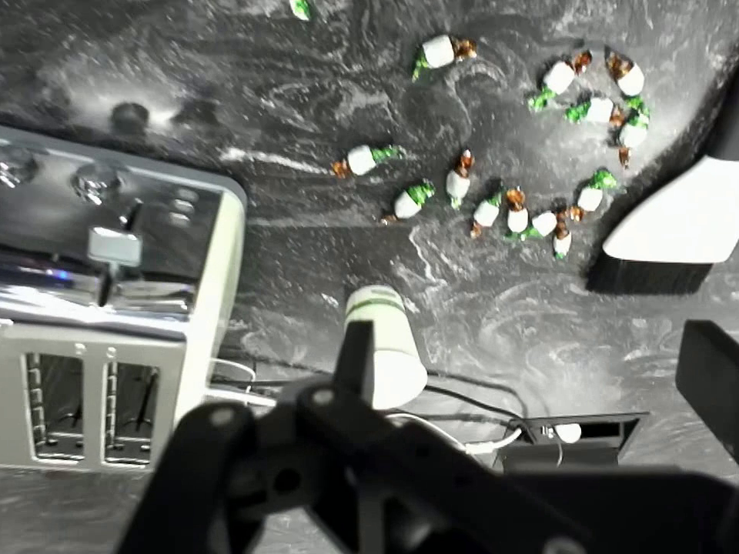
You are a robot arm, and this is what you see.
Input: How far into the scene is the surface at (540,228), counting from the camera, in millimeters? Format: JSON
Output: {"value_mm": 561}
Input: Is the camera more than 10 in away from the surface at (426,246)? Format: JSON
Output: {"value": true}
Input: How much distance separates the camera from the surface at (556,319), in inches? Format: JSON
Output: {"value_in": 26.6}
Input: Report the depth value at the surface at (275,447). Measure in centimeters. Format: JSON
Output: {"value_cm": 11.3}
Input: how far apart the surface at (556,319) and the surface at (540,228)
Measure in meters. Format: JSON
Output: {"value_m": 0.163}
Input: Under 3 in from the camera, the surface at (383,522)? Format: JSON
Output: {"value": false}
